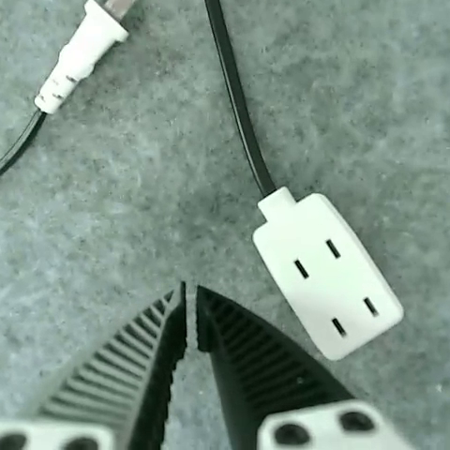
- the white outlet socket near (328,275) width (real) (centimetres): 2.6
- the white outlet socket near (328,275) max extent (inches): 2.0
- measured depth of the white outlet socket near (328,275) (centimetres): 12.2
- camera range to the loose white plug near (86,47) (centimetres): 11.3
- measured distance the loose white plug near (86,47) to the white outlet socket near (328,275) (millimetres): 90
